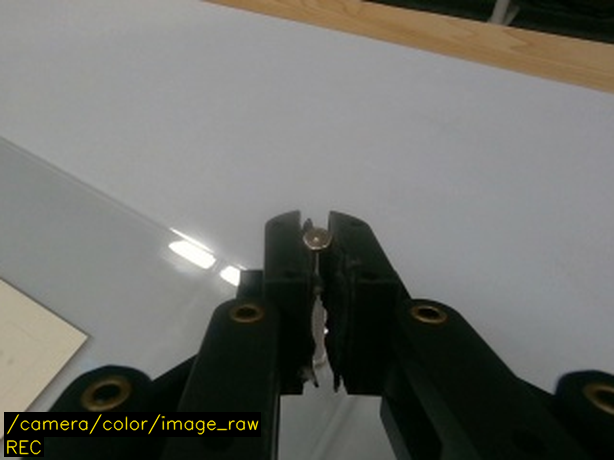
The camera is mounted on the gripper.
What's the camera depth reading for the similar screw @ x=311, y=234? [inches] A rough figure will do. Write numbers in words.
Four inches.

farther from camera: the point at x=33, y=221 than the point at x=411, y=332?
Yep.

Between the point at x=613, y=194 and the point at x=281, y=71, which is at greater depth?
The point at x=281, y=71.

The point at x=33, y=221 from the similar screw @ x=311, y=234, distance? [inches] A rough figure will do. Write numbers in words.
Six inches.

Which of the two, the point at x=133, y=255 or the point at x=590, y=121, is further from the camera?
The point at x=590, y=121.

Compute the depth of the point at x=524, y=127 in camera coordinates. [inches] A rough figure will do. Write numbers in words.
Eight inches.

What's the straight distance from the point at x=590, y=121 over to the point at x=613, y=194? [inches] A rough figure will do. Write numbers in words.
Two inches.

